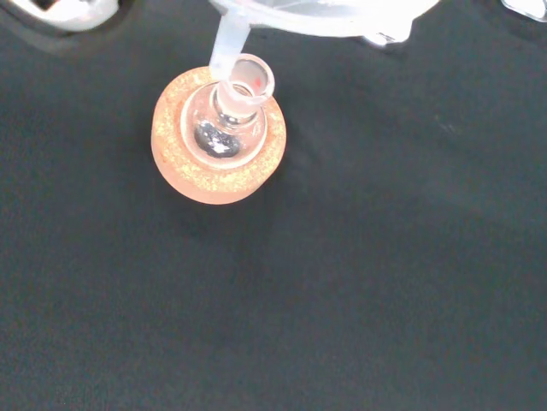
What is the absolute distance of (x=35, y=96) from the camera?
12.04 inches

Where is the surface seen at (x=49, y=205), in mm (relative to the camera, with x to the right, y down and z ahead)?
(-127, 0, 295)

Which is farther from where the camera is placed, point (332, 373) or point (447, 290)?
point (447, 290)

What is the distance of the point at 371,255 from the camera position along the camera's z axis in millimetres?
345

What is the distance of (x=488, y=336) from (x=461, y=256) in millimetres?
56

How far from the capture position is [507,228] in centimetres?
38.0

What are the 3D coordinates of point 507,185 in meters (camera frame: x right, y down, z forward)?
(0.170, -0.015, 0.388)

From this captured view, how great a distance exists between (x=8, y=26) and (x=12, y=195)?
103 mm

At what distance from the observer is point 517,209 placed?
15.18 inches

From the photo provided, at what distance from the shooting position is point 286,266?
32.7 centimetres

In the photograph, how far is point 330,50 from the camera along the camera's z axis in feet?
1.214

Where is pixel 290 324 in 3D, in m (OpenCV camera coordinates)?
(0.009, 0.073, 0.319)

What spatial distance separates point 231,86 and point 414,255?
0.594ft

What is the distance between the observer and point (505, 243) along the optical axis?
0.376 metres

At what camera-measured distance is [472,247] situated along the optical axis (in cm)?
36.8

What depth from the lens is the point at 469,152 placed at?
1.261 ft

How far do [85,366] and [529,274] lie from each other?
0.300 m

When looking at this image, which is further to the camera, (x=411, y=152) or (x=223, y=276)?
(x=411, y=152)

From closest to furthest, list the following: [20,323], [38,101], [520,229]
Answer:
[20,323], [38,101], [520,229]

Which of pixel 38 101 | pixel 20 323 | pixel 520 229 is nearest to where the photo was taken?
pixel 20 323

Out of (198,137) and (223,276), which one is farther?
(223,276)

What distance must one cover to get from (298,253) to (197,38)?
154 mm

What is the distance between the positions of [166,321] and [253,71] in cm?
14.8
